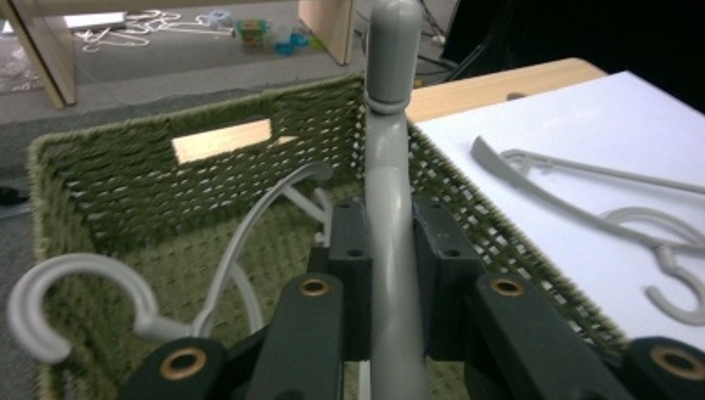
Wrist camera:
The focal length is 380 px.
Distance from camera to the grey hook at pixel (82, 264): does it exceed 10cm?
Yes
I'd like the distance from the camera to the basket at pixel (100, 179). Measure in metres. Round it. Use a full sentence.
The camera sees the basket at pixel (100, 179) at a depth of 0.28m.
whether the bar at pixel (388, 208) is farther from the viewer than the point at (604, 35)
No
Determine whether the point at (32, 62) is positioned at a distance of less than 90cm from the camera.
No
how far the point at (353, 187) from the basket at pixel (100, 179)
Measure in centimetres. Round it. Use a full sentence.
The vector from the point at (353, 187) to the basket at pixel (100, 179) has a length of 23cm.
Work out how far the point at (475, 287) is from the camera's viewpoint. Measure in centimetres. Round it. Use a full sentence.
In camera coordinates, the point at (475, 287) has a depth of 7cm.
